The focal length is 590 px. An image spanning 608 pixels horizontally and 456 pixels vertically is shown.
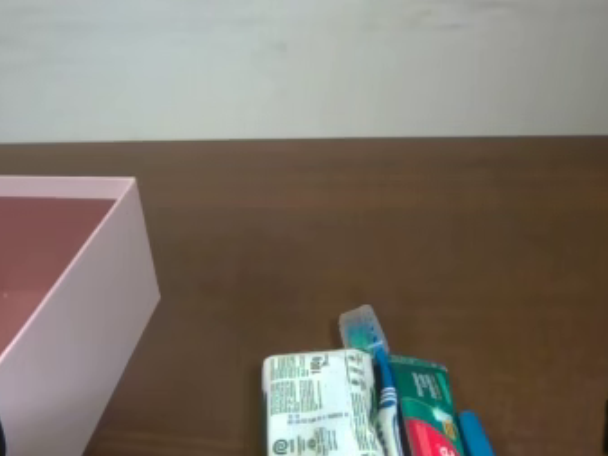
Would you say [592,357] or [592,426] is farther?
[592,357]

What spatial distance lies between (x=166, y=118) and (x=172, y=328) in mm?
324

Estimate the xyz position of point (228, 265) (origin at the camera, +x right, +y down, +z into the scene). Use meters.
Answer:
(-0.057, 0.028, 0.436)

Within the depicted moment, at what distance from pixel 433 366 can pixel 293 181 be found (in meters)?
0.265

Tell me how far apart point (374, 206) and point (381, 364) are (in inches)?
8.02

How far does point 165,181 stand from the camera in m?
0.559

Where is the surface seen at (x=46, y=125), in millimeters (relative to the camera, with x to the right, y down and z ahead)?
(-294, -117, 650)

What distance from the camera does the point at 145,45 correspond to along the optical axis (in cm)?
59.2

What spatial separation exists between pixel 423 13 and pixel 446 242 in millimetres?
240

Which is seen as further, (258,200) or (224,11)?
(224,11)

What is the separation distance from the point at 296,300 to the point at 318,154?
0.237 metres

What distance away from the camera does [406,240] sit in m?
0.456

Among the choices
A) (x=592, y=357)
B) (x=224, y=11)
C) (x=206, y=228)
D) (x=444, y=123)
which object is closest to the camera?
(x=592, y=357)

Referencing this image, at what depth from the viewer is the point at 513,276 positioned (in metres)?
0.411

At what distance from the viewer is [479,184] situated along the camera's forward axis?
1.729 ft

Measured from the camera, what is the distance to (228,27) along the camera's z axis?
22.69 inches

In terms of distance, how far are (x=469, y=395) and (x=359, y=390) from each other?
73 mm

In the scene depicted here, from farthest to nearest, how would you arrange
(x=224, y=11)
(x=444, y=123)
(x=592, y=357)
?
1. (x=444, y=123)
2. (x=224, y=11)
3. (x=592, y=357)

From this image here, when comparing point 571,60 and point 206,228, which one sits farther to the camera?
point 571,60

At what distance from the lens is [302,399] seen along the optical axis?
0.283 m

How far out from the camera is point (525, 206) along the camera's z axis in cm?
49.3

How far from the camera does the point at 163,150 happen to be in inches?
24.57

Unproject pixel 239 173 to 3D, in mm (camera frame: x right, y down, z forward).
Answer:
(-63, -53, 564)
